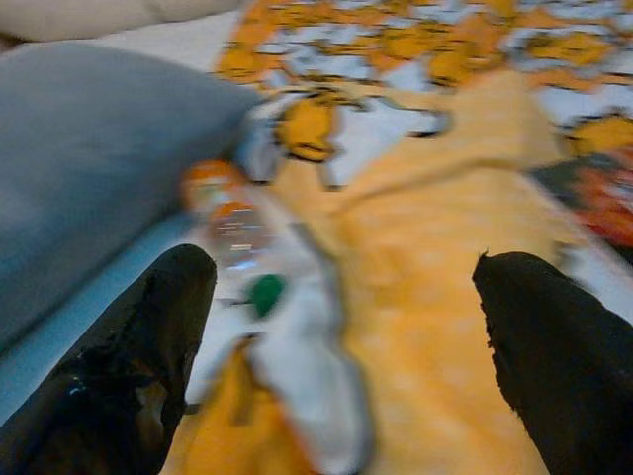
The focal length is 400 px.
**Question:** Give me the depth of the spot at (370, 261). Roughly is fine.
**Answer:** Roughly 26 cm from the viewpoint.

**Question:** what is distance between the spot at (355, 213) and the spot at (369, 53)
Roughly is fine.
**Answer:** Somewhere around 45 cm.

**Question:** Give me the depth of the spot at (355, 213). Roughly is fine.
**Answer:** It's 30 cm away.

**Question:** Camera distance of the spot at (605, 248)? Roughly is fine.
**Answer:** 26 cm, roughly.

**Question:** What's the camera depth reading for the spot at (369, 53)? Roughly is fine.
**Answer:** About 65 cm.

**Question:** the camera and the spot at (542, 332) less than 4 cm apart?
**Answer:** No.

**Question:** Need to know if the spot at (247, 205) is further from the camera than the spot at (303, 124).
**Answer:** No.

